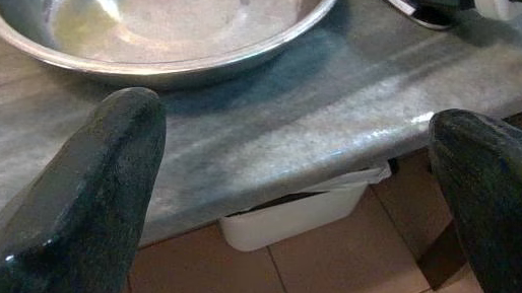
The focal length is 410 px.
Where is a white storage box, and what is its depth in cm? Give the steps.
Position in the image: (333, 203)
Opposite edges: (225, 238), (366, 188)
Span in the image = √((366 - 225)² + (238 - 188)²) = 150 px
True span ≈ 28.4 cm
Depth = focal length · true span / span in the image = 410 · 28.4 / 150 = 77.6 cm
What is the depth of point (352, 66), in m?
0.186
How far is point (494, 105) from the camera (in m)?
0.174
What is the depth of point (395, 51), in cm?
19.2
